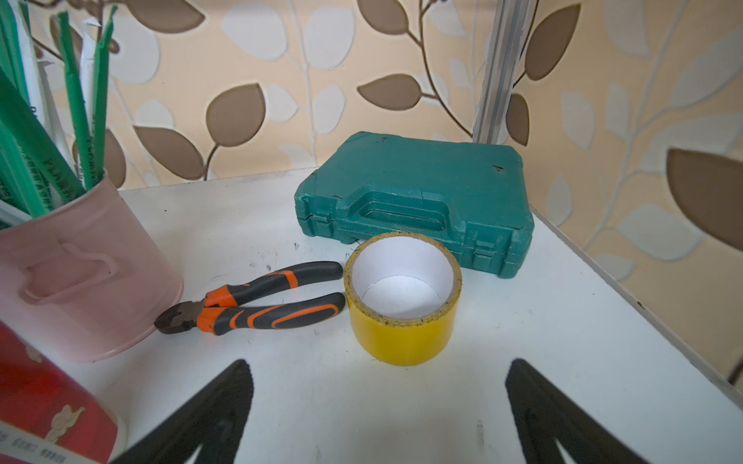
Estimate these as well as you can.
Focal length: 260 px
Q: Depth to the green case at (414, 200), please. In cm, please.
A: 27
Q: Hey, is the hand aimed at the green case at (414, 200) to within about 2 centimeters? (yes/no)
A: No
Q: What depth does the camera see the pliers at (246, 292) at? In cm, please.
A: 23
Q: Tell me the distance from the viewpoint to the yellow tape roll at (404, 296). In cm, please.
A: 24
Q: What is the lateral distance, with direction, from the gripper tips to the pliers at (246, 292)? In cm, please.
A: left 12
